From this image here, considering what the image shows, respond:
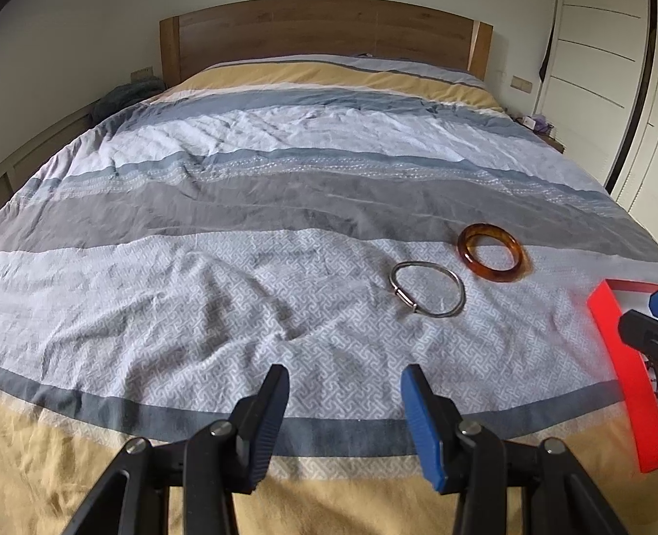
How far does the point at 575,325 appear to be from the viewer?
21.2 cm

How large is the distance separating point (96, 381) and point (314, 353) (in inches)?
6.75

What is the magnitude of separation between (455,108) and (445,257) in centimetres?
97.6

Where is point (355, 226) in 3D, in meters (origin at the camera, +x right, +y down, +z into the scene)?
(0.027, -0.042, 0.301)

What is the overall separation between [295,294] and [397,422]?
124 mm

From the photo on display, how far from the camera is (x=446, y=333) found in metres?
0.211

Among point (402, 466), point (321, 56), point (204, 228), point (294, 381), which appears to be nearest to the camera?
point (402, 466)

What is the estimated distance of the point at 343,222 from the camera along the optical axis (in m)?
0.303

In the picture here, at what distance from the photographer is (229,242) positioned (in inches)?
10.88

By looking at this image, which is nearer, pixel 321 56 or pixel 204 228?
pixel 204 228

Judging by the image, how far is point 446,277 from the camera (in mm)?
259

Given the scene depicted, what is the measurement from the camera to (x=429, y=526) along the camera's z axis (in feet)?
0.357

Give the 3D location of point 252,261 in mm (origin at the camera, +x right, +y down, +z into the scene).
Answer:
(-68, -6, 259)

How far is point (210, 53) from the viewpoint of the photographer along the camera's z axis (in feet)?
4.056

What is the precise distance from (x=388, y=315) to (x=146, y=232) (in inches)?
10.87

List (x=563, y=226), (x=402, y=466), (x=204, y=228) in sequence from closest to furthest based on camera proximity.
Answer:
1. (x=402, y=466)
2. (x=204, y=228)
3. (x=563, y=226)

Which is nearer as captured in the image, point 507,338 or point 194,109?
point 507,338

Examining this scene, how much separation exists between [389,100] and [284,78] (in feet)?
1.511

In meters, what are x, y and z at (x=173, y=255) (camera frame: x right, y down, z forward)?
(-0.149, -0.014, 0.259)

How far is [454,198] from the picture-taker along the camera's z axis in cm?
36.3

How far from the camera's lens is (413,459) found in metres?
0.142

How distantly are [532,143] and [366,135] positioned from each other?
603mm

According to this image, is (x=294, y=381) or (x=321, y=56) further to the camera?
(x=321, y=56)
